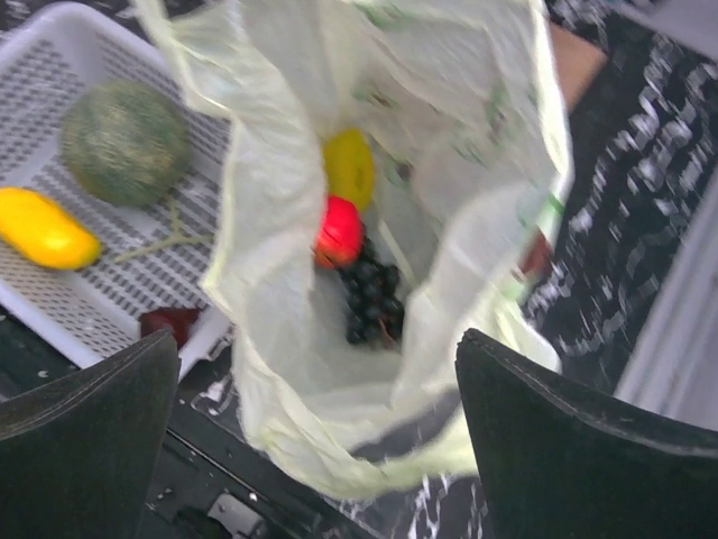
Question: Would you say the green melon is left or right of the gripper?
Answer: left

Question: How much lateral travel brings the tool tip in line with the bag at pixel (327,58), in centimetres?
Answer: 0.9cm to the right

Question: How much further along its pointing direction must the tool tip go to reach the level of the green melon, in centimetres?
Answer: 28.5cm

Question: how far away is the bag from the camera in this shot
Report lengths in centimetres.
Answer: 37.0cm

